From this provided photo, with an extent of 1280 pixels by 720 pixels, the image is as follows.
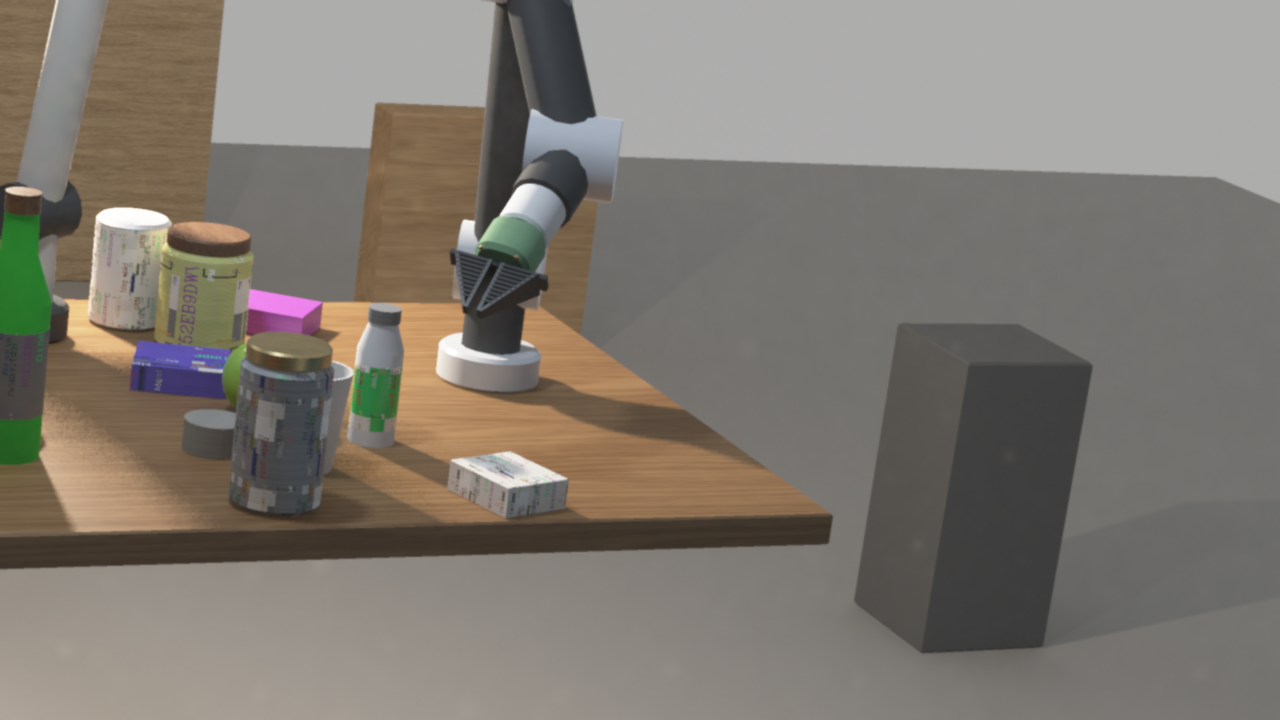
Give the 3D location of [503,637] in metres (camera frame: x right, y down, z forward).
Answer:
(-0.202, 0.410, 4.392)

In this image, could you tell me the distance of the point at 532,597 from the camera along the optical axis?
180.02 inches

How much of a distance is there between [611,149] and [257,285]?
3538 millimetres

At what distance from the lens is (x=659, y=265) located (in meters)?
6.787

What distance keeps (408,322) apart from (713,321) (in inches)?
128.42

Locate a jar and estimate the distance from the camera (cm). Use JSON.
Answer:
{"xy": [281, 424], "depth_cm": 244.5}

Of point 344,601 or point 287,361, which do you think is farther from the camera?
point 344,601

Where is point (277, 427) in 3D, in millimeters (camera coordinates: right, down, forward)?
(-298, 56, 2445)

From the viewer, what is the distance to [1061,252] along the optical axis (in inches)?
294.83

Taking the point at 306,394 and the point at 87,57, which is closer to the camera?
the point at 306,394

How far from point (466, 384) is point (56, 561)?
622mm

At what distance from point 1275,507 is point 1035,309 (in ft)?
4.514

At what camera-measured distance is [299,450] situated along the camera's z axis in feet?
8.058

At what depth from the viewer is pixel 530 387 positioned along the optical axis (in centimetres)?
292.7

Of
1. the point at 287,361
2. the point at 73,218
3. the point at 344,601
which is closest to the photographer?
the point at 287,361

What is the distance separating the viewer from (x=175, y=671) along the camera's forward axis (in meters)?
4.103

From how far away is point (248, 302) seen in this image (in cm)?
291.9

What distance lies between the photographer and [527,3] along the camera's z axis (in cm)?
271.5

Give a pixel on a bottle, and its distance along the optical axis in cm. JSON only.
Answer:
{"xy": [22, 328], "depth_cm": 248.1}
